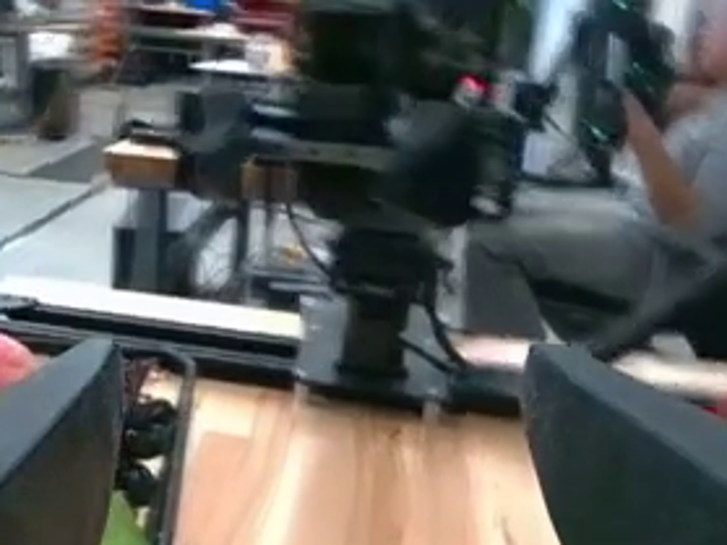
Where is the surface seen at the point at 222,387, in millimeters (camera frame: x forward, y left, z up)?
(716, 122, -98)

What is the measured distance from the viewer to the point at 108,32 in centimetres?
514.3

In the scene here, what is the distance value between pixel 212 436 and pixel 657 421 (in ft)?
1.893

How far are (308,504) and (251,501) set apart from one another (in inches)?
1.51

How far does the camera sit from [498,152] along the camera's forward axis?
451 mm

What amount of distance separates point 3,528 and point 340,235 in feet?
2.035

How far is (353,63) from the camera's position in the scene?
1.466 ft

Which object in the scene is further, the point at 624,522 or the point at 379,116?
the point at 379,116

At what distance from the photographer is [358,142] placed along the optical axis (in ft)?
1.477

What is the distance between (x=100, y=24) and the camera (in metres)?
5.119

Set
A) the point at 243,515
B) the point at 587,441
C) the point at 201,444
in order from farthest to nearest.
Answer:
the point at 201,444 → the point at 243,515 → the point at 587,441

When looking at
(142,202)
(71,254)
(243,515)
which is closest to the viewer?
(243,515)

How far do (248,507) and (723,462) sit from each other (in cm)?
51.0

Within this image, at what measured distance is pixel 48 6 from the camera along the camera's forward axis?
200.52 inches

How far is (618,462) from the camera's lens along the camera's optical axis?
88 mm

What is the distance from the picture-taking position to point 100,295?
84.2 cm

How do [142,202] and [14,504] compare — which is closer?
[14,504]

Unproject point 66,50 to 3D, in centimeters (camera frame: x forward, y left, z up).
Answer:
(513.6, 189.5, 141.0)

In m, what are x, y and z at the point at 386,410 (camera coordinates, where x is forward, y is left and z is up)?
(0.713, -0.017, -0.114)

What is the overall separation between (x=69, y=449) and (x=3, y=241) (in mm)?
3802

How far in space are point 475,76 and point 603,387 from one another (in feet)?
1.311

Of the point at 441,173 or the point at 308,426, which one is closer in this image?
the point at 441,173

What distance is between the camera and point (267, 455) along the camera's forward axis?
619 mm
